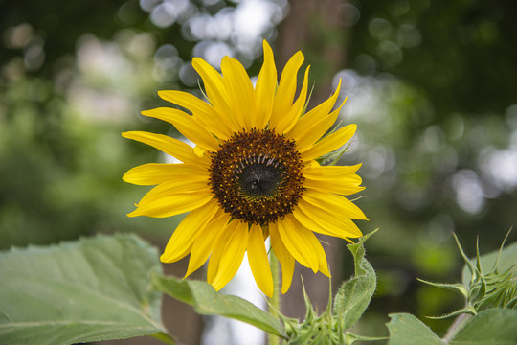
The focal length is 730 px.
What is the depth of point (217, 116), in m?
0.403
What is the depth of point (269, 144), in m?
0.418
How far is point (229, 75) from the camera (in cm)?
38.8
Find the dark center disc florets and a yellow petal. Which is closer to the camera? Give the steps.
Dark center disc florets: pixel (257, 175), depth ≈ 43.6 cm
Yellow petal: pixel (265, 88), depth ≈ 39.2 cm
Comparison: 39.2 < 43.6
Answer: yellow petal
